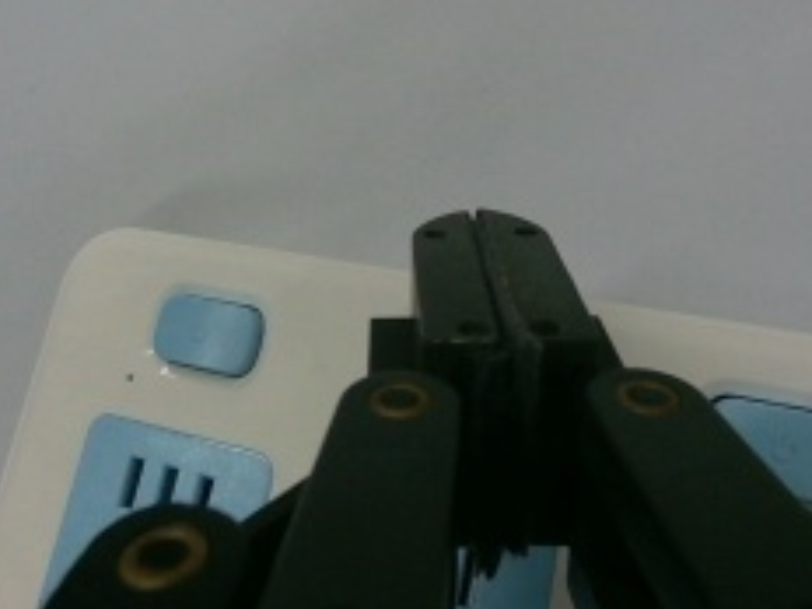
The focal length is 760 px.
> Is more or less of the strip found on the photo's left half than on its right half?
more
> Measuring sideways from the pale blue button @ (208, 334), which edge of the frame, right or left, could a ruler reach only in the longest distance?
right
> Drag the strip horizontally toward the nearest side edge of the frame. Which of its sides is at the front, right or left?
left
